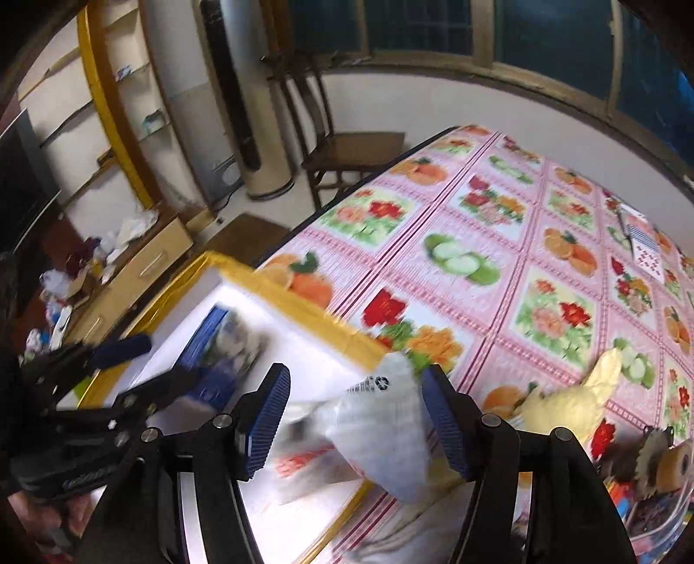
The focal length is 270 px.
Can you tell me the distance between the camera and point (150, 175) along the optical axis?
1215 millimetres

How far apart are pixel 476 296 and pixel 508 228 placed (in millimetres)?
124

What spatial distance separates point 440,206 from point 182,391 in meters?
0.32

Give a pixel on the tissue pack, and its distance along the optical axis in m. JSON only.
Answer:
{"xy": [226, 343], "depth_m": 0.164}

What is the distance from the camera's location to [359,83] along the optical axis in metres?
1.11

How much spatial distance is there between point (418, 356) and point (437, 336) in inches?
0.97

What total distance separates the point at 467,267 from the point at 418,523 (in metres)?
0.23

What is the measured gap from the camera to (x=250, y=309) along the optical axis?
0.23m

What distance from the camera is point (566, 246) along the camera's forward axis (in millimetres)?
262

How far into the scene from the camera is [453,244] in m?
0.27

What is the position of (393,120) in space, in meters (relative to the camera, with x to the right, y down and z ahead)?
(0.209, -0.954, 1.191)

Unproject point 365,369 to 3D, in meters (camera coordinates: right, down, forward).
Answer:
(0.008, 0.050, 0.185)

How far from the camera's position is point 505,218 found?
292 mm

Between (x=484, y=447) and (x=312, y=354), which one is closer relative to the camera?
(x=484, y=447)

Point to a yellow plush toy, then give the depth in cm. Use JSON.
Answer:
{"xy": [573, 404], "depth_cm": 12.4}

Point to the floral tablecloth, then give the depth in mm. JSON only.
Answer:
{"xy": [499, 243], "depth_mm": 268}

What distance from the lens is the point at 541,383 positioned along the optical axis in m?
0.18

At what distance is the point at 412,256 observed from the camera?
0.26 m

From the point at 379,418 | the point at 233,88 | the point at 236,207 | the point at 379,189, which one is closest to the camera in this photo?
the point at 379,418

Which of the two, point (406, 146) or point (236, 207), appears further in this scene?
point (236, 207)

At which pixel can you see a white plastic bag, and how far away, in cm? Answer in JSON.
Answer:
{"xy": [382, 430], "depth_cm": 10.8}

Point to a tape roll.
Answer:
(672, 464)
